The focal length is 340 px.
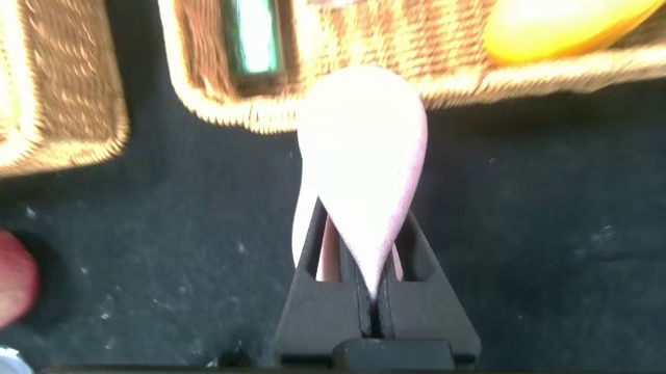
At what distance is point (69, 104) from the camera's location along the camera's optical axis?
183mm

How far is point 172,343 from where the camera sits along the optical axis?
24.0cm

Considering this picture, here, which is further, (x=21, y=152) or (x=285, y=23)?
(x=285, y=23)

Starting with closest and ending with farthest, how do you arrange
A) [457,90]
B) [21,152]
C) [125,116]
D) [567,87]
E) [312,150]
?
[312,150] → [457,90] → [21,152] → [567,87] → [125,116]

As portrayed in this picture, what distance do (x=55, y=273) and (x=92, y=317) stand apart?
4.1 cm

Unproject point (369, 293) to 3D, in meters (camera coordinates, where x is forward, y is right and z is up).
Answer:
(0.085, 0.010, -0.026)

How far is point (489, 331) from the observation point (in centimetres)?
21.7

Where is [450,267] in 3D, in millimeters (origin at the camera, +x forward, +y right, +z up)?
(216, 76, -49)

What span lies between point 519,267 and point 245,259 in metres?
0.177

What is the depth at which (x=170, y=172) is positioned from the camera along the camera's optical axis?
22.7cm

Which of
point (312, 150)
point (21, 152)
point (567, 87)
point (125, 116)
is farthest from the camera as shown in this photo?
point (125, 116)

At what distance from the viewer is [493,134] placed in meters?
0.204

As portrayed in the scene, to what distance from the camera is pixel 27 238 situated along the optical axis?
0.799 feet

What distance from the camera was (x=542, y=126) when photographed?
0.201 m

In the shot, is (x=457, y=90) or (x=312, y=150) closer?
(x=312, y=150)

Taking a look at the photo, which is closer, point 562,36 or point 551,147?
point 562,36

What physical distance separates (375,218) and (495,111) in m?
0.157

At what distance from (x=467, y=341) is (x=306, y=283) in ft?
0.125

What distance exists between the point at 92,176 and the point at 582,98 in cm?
31.9

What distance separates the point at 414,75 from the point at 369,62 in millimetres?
28

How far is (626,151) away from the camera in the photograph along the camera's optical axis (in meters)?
0.197

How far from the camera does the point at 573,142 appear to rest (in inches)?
7.88

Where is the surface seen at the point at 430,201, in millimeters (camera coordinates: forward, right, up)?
(212, 62, -7)
